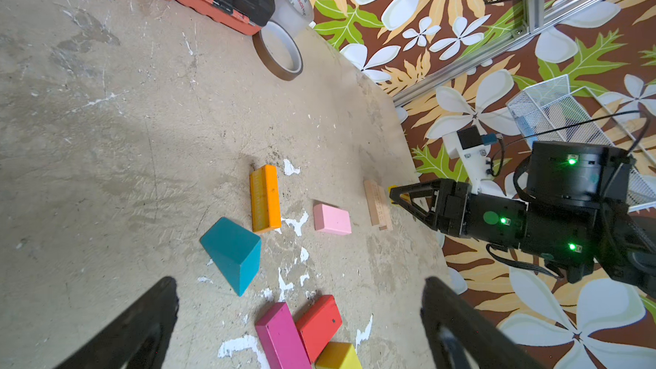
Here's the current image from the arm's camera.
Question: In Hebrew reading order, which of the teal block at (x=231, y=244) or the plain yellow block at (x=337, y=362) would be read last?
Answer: the teal block

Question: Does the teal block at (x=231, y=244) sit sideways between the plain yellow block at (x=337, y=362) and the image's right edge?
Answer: no

